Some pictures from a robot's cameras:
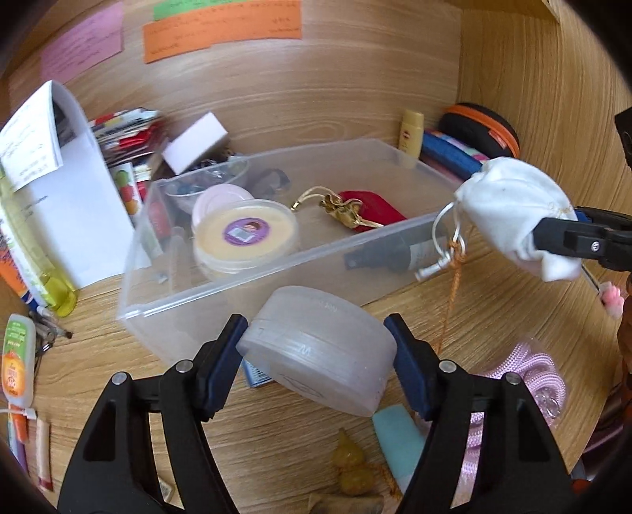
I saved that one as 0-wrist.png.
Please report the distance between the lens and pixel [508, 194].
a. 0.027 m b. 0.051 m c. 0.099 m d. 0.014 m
c.
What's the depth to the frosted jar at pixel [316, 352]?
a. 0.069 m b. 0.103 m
a.
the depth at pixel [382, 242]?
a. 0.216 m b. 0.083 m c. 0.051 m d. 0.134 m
d.
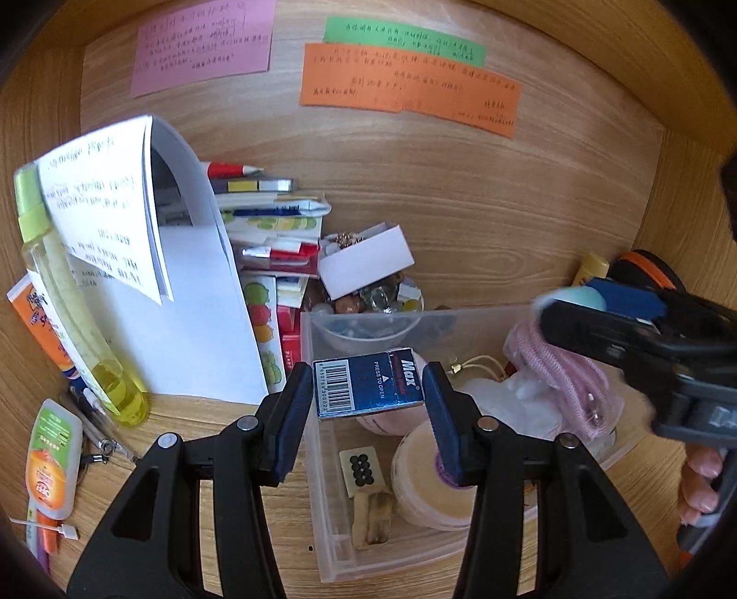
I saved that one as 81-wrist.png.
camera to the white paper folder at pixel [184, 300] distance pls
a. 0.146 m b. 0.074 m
a.
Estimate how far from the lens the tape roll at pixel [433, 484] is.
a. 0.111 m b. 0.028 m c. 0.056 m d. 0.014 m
a.
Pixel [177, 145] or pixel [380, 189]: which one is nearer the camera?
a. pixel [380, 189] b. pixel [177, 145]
b.
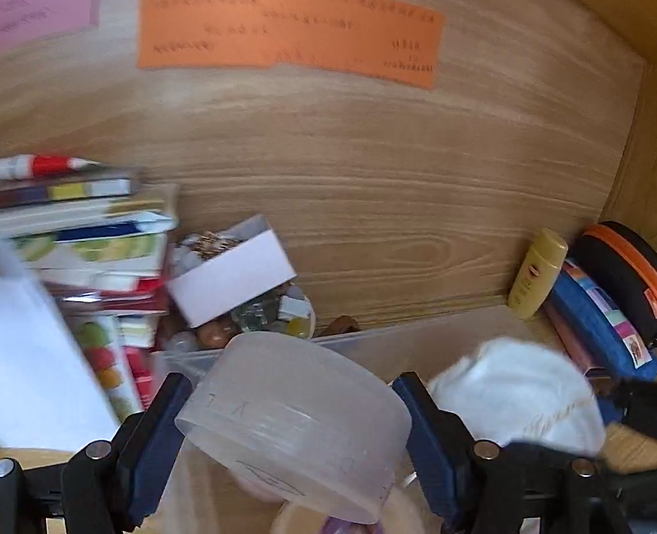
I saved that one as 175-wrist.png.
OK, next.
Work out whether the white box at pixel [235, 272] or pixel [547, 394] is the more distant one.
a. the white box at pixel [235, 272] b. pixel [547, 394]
a.
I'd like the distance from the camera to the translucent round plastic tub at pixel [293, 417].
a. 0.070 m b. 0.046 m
a.
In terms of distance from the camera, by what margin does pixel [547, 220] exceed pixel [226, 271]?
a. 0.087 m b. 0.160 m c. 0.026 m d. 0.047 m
b.
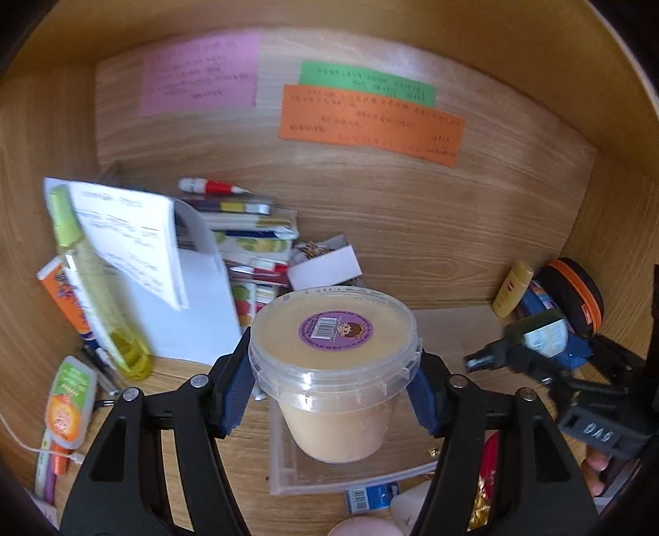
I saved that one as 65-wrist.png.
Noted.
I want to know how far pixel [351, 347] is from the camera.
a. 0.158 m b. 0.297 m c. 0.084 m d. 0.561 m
c.
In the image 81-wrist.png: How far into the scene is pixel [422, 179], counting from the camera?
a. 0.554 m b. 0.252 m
b.
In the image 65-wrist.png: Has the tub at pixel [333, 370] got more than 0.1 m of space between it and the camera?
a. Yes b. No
b.
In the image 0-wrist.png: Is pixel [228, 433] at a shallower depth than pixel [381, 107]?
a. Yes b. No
a.
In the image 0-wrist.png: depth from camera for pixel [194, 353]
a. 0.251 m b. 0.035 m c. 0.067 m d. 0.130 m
d.
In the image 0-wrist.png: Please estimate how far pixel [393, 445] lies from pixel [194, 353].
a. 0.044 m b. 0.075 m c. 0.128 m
c.
